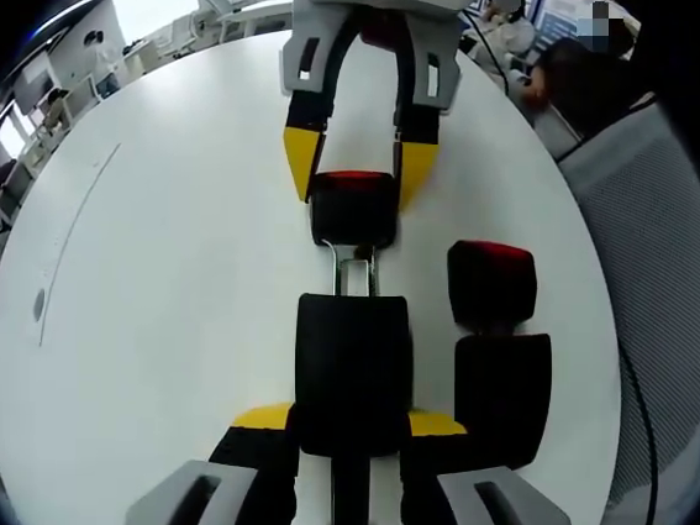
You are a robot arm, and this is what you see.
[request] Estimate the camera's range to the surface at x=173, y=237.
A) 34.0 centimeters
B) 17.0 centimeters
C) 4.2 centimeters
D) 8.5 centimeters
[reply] B)
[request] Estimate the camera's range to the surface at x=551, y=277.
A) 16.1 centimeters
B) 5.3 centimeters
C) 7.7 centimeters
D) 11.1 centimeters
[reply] A)
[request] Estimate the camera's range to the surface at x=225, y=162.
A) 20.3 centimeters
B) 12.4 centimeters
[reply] A)
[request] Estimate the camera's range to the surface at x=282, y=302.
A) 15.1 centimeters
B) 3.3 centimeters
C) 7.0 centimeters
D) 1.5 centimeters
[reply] A)
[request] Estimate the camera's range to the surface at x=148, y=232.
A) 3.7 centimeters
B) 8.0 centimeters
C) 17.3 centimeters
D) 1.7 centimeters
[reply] C)
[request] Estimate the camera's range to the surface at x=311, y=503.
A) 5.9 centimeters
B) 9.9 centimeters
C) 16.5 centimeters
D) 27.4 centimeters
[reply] B)
